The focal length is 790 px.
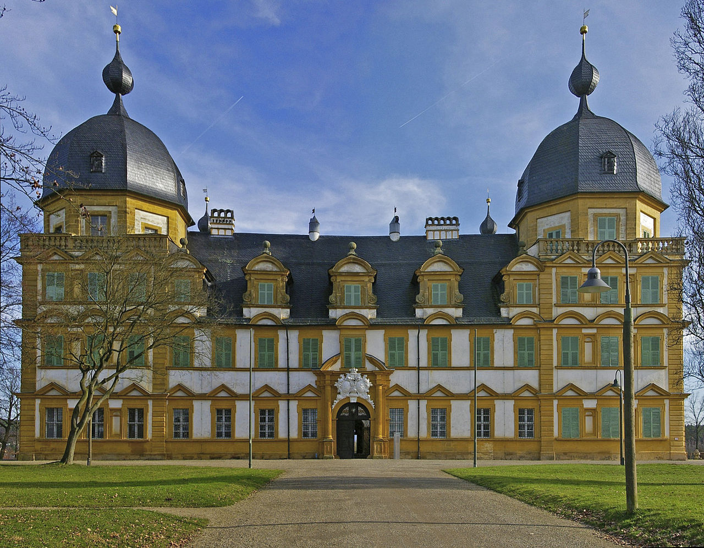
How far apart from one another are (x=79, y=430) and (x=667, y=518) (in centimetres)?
2403

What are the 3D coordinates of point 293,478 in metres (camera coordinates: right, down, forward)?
(-2.00, 7.06, 27.12)

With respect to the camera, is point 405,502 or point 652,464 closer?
point 405,502

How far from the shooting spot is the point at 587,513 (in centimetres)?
1720

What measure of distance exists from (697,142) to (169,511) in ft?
58.9

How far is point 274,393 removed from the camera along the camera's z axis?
40.9 m

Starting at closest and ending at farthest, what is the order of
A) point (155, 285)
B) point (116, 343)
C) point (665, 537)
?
point (665, 537) → point (155, 285) → point (116, 343)

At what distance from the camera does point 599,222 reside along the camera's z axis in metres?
41.9

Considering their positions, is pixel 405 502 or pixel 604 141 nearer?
pixel 405 502

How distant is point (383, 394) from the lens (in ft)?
134

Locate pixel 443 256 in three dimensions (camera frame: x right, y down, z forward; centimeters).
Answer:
(487, -96, 4197)

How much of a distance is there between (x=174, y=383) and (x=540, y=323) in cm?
1921

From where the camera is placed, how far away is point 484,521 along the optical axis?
16484 mm

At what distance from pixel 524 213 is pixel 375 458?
1616 centimetres

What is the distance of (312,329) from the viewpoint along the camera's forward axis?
41531mm

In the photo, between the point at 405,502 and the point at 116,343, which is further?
the point at 116,343

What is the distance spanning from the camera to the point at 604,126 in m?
44.0

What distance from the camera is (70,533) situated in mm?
13539

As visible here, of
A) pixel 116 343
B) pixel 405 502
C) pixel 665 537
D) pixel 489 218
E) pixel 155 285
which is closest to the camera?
pixel 665 537

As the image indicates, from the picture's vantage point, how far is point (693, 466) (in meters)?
32.6

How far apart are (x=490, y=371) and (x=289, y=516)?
25.4 meters

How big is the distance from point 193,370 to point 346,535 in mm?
27185

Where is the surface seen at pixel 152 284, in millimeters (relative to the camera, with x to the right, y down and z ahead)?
(-8808, 473, 34594)
